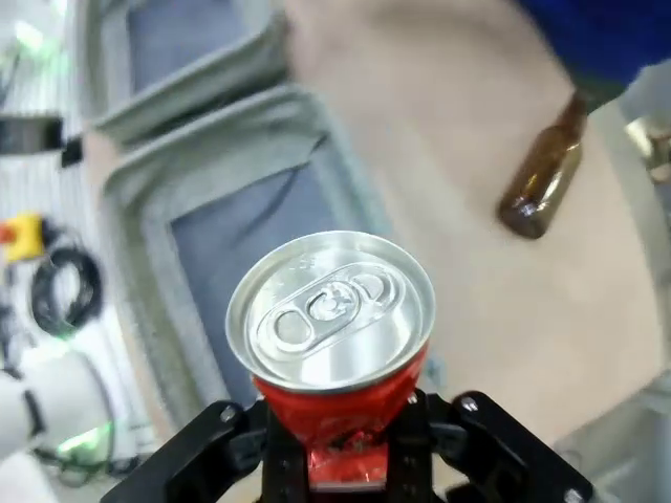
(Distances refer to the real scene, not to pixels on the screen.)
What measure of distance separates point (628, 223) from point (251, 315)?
446 millimetres

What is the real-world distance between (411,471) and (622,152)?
1.788 meters

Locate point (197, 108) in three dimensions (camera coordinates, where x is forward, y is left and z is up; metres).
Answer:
(0.337, 0.136, 0.148)

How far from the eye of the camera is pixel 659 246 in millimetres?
1212

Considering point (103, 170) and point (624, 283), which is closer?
point (624, 283)

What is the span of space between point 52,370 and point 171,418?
0.298 meters

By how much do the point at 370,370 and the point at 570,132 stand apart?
0.368 metres

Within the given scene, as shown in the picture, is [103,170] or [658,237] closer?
[103,170]

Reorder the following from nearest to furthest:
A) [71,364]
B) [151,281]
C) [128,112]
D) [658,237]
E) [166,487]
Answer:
[166,487] < [128,112] < [151,281] < [71,364] < [658,237]

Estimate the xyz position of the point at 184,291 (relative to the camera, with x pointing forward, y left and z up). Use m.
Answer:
(0.354, 0.150, -0.032)

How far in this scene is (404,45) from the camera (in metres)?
0.386

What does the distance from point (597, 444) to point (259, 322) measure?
1624mm

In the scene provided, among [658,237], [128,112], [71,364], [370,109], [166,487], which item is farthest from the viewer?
[658,237]

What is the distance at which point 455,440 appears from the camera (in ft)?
0.301

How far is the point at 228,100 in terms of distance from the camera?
34.8 centimetres

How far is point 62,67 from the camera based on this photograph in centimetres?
57.2

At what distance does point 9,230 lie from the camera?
0.448 meters

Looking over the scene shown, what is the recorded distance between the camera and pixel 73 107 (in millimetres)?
555

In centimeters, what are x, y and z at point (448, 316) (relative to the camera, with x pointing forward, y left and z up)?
(34.8, -10.7, -5.5)

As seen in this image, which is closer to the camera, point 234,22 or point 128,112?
point 128,112

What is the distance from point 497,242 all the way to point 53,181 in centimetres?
69.8

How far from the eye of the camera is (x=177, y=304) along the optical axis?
1.150 ft

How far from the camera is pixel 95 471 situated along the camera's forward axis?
1.526ft
